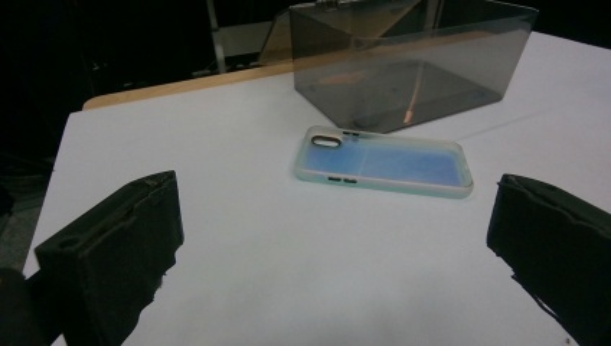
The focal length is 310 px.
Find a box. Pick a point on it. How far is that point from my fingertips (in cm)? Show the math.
Where the fingertips would meet: pixel (332, 194), depth ~ 11.4 cm
Box: pixel (411, 61), depth ~ 28.4 cm
Ahead = object depth - fingertip depth = 28.4 - 11.4 = 17.0 cm
Right of the fingertips ~ 8.7 cm
Down from the fingertips ~ -10.9 cm
Distance = sqrt(ahead**2 + right**2 + down**2) = sqrt(17.0**2 + 8.7**2 + (-10.9)**2) = 22.0 cm
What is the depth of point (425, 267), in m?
0.200
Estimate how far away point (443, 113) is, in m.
0.345
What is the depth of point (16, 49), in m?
1.035
